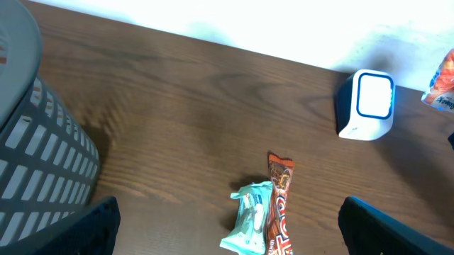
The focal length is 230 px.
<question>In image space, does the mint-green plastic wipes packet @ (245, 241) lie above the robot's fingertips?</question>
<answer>No.</answer>
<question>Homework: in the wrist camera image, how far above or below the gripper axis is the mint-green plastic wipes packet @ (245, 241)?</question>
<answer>That's 23.6 centimeters down, gripper frame.</answer>
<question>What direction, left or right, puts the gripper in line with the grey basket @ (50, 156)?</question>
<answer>That's left.</answer>
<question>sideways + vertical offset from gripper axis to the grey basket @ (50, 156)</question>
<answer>Move the gripper 17.6 centimeters left and 5.3 centimeters down.</answer>
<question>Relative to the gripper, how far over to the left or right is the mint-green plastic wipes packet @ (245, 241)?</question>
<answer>Around 2.5 centimeters right.</answer>
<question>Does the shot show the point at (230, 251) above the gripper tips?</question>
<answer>No.</answer>
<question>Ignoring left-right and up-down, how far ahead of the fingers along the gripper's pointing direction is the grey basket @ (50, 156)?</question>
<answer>Around 11.9 centimeters to go.</answer>
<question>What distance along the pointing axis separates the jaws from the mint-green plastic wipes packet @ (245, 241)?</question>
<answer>About 16.6 centimeters.</answer>
